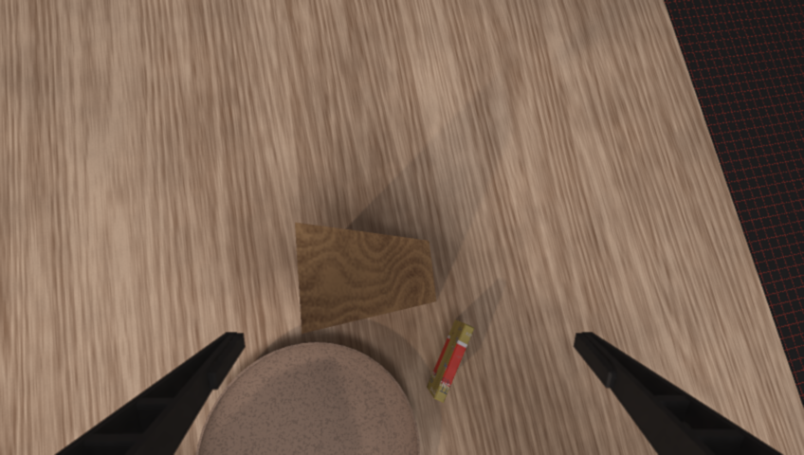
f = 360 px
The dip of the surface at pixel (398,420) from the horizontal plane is 29 deg.
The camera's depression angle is 79 deg.
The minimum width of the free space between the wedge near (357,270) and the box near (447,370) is 1.9 cm.
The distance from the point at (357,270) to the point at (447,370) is 9.8 cm.
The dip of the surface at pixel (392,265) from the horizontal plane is 55 deg.
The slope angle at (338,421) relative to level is 0 deg.
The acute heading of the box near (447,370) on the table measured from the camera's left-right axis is 65 deg.
